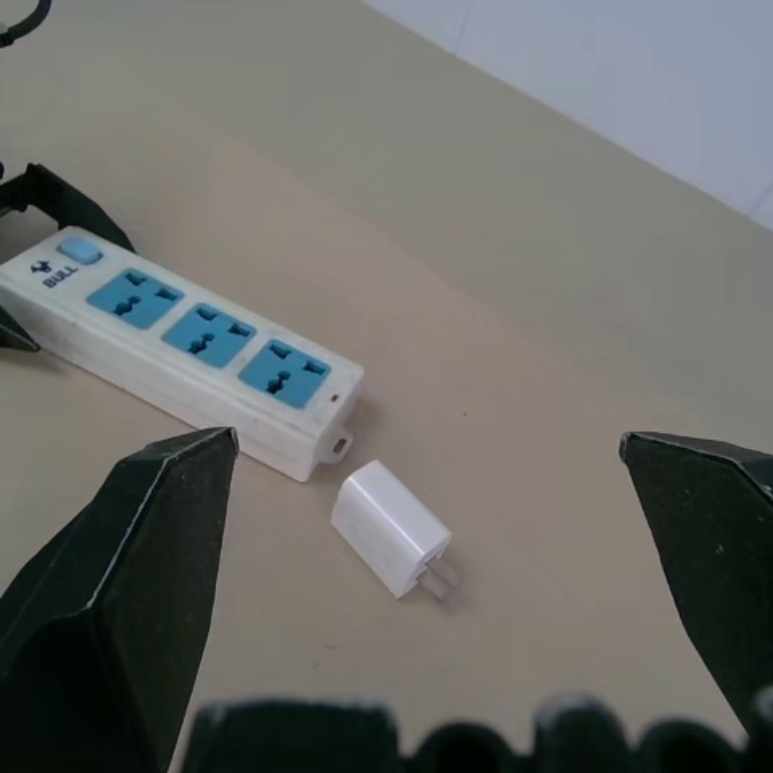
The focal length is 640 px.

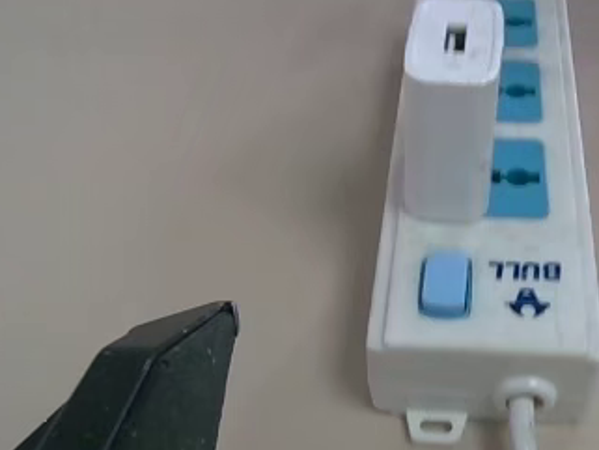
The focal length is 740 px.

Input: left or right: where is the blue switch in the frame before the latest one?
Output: left
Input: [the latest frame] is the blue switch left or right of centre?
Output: right
